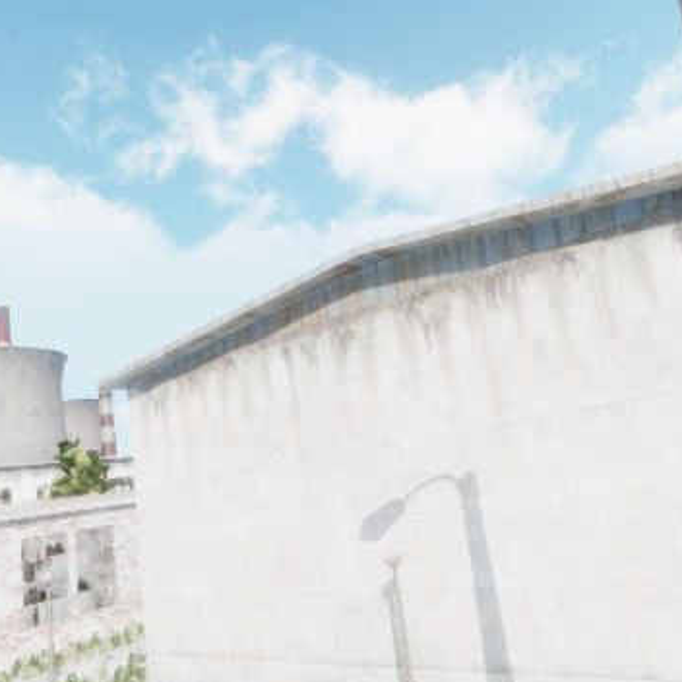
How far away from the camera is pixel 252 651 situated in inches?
524

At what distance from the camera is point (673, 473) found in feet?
28.2

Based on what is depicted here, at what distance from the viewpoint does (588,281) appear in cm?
962

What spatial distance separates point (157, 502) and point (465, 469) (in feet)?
28.1

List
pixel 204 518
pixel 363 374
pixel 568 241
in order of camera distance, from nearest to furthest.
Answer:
pixel 568 241 < pixel 363 374 < pixel 204 518

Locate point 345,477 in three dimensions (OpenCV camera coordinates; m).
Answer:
(0.15, 2.72, 12.22)

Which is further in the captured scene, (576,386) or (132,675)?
(132,675)

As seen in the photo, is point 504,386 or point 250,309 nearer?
point 504,386

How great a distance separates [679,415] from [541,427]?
2087mm

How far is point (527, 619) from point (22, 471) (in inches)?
2255

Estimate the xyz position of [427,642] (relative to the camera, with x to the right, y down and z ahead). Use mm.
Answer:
(1567, 5367, 10787)

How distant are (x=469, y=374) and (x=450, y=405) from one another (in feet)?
2.20

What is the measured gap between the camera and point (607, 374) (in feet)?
30.5

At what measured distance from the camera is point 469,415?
421 inches

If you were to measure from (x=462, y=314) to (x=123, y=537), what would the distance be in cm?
2078

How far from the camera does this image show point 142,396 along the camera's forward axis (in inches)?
649

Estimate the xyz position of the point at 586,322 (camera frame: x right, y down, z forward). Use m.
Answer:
(3.93, -0.28, 9.58)

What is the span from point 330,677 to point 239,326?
755 cm

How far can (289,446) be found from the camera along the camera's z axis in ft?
43.3

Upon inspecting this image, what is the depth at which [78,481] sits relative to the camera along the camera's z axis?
43.1 m

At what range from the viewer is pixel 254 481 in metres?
13.7

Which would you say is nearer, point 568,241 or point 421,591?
point 568,241

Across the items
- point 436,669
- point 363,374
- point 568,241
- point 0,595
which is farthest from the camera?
point 0,595
